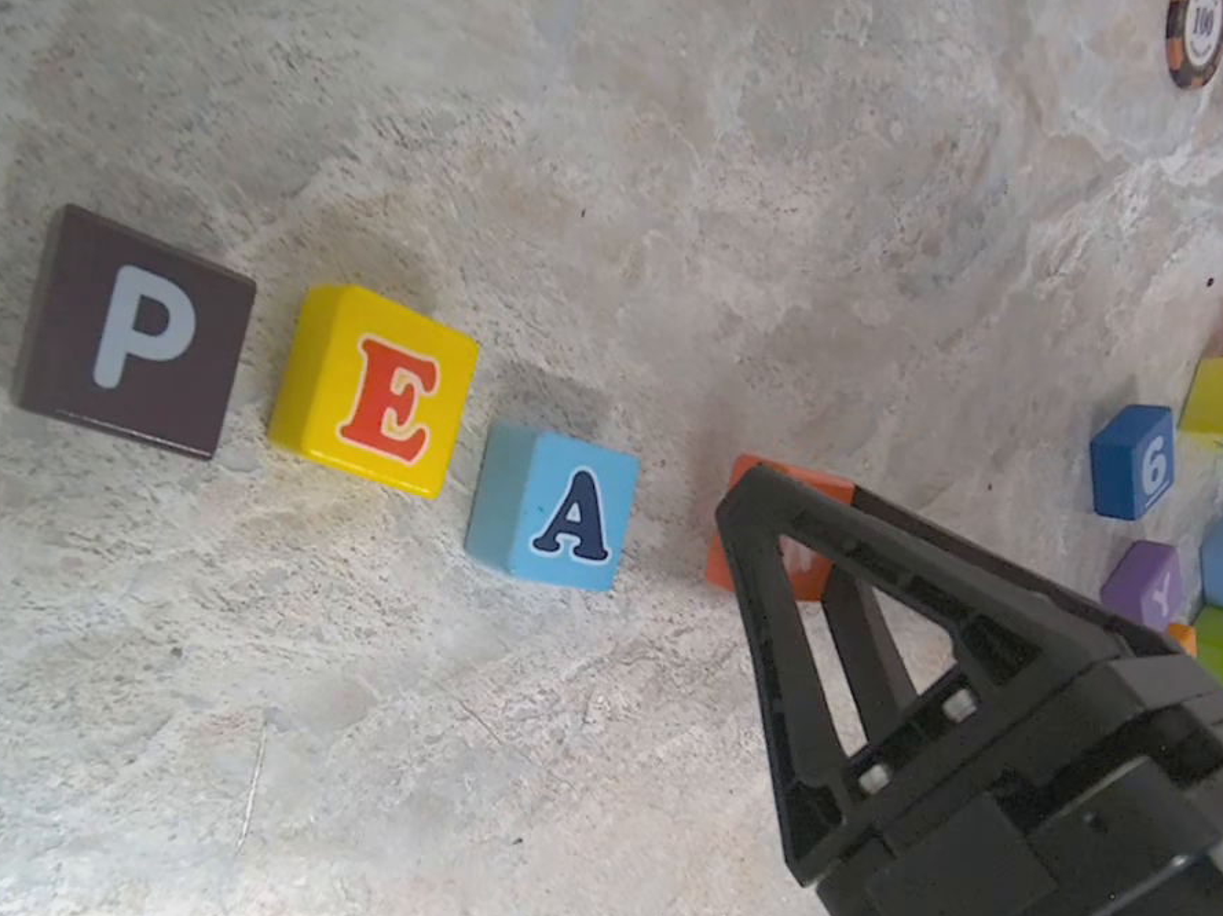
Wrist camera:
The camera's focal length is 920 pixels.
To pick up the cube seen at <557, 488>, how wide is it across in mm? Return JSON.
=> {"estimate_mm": 33}
